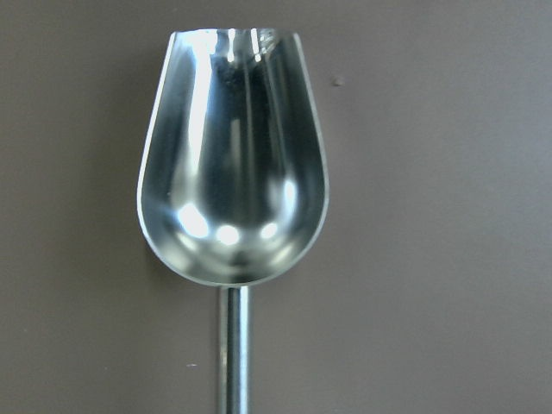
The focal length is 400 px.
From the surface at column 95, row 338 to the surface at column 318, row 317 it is 141 mm.
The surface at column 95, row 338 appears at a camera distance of 250 mm.
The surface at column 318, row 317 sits 250 mm from the camera.
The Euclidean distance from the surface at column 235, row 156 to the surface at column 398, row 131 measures 101 mm.
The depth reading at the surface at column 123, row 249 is 246 mm.
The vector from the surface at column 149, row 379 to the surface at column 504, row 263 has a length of 234 mm.
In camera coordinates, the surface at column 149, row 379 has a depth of 252 mm.
